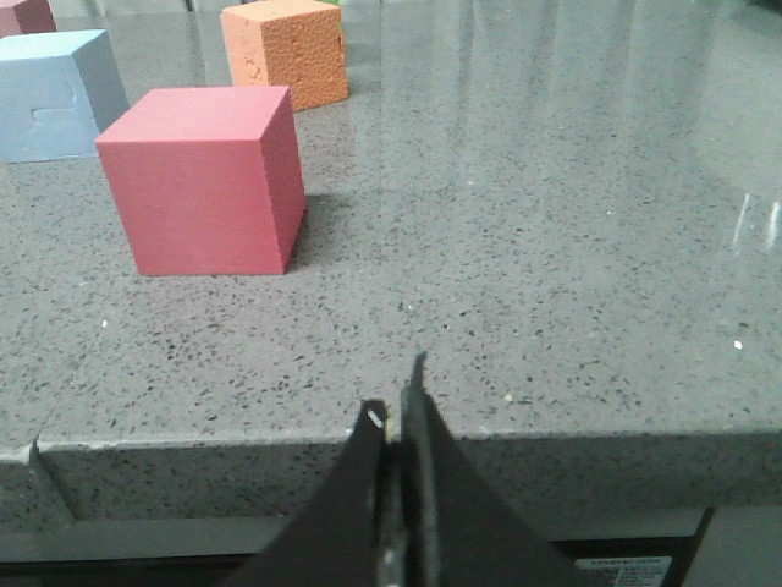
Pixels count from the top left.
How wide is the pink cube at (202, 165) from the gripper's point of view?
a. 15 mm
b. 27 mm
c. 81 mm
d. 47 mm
c.
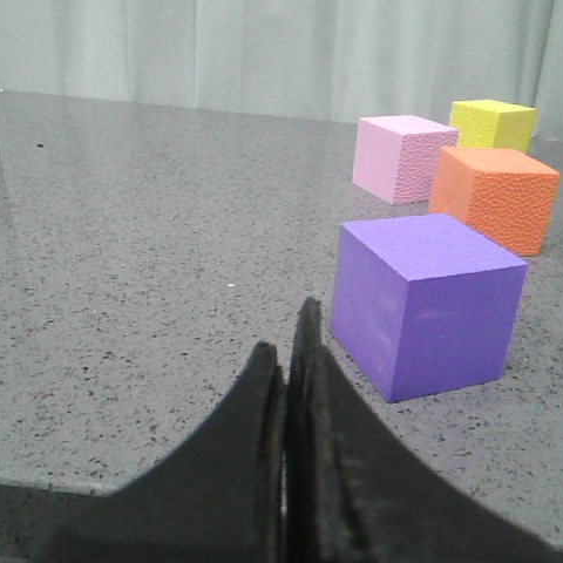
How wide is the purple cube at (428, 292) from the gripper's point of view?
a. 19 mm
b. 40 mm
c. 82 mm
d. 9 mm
c.
